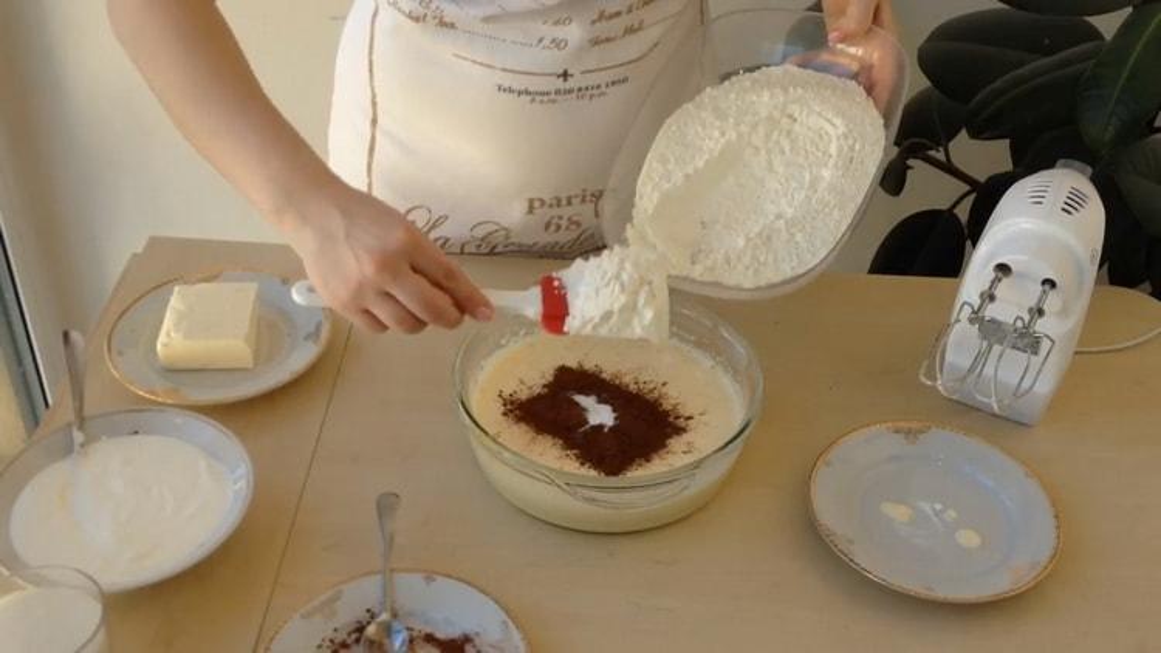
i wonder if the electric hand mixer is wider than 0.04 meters yes
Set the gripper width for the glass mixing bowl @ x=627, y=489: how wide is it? 0.21 meters
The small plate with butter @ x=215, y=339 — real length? 0.18 meters
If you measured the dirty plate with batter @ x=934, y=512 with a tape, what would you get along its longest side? 0.19 meters
